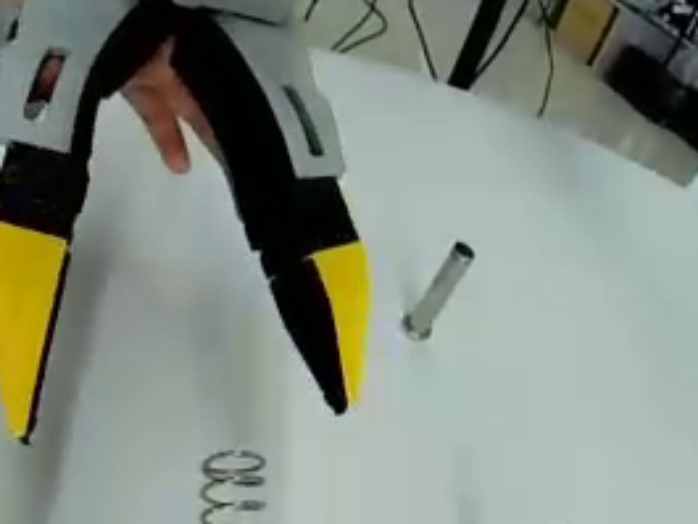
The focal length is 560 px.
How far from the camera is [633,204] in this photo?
0.555m

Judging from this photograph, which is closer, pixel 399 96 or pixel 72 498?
pixel 72 498

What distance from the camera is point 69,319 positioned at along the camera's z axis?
0.734ft

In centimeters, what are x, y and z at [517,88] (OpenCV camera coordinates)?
(108.0, -108.6, 327.1)

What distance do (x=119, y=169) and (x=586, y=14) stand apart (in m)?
5.102

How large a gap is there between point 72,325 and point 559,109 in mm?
3579

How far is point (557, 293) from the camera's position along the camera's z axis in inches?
14.46

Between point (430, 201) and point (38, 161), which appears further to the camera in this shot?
point (430, 201)

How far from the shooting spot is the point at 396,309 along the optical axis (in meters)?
0.298

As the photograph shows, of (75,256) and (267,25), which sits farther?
(75,256)

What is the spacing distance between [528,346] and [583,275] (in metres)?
0.120

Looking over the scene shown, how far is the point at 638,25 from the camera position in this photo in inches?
157.10

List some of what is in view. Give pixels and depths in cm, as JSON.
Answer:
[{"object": "spring", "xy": [238, 522], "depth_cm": 18.6}]

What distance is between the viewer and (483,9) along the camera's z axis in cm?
74.7

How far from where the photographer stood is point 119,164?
12.38 inches

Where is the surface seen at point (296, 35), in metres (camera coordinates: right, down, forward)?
(-0.014, -0.076, 0.177)

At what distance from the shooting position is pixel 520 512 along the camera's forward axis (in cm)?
23.3

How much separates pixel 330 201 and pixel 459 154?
323mm
